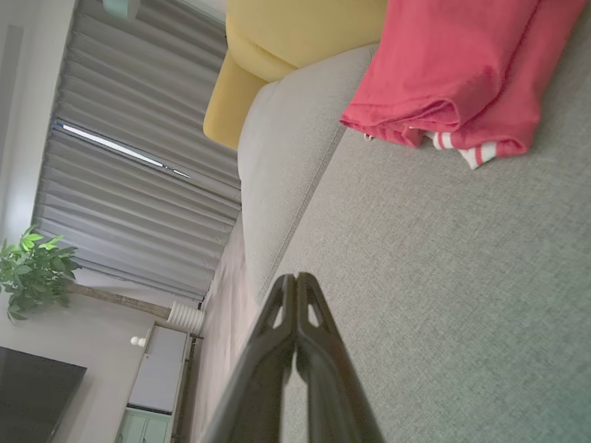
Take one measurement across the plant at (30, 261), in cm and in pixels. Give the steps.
Real size ~ 65.0 cm
Edge pixels: (22, 235), (44, 304)
Size in pixels = sqrt((44 - 22)**2 + (304 - 235)**2) = 72 px
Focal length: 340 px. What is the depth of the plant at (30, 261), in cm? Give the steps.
Depth = focal length * real size / size in pixels = 340 * 65.0 / 72 = 306.9 cm
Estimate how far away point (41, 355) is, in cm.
264.8
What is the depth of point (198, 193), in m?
3.66
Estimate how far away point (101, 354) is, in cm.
290.5
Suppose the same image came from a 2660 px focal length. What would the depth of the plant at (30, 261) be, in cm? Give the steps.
Depth = focal length * real size / size in pixels = 2660 * 65.0 / 72 = 2401.4 cm
